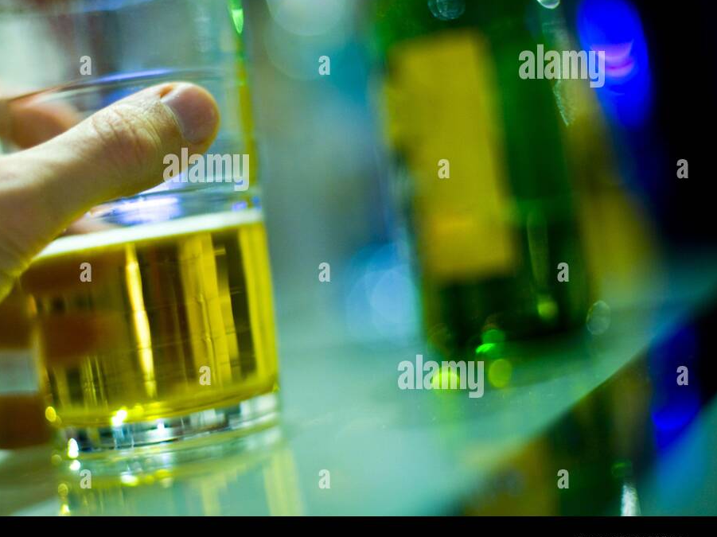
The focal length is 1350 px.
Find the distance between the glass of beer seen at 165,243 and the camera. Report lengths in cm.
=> 34.8 cm.
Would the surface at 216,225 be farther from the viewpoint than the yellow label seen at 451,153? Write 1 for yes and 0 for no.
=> 0
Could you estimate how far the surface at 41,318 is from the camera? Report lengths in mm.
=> 359 mm.
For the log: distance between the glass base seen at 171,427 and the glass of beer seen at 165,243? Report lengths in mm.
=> 47 mm.
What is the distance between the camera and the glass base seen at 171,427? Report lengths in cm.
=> 34.7 cm.
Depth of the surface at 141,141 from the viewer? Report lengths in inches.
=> 13.2 in.
